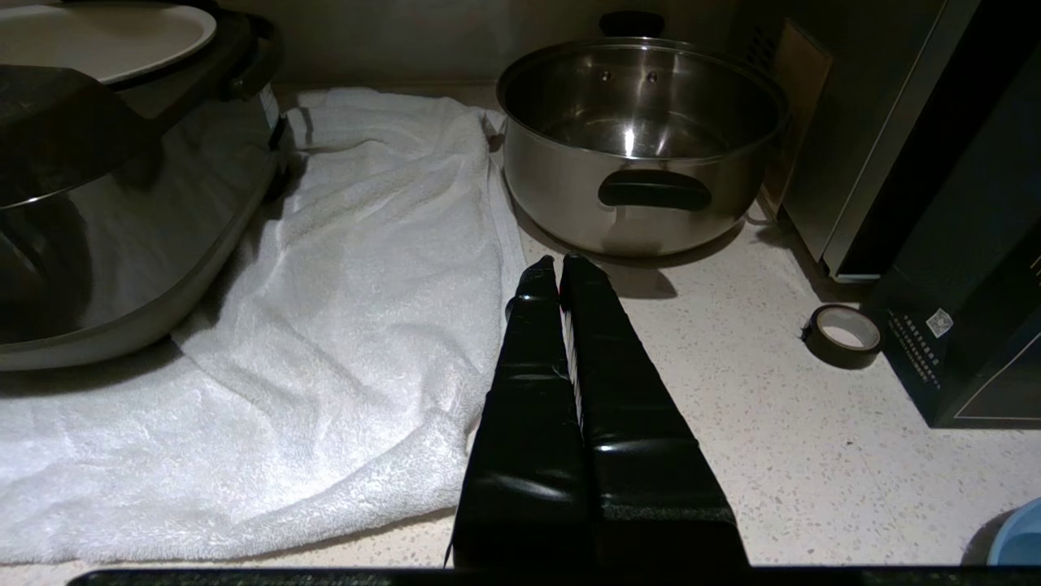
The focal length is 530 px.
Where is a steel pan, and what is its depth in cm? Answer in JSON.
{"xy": [643, 137], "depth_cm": 54.6}
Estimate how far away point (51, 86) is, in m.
0.260
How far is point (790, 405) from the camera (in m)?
0.355
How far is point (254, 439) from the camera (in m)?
0.324
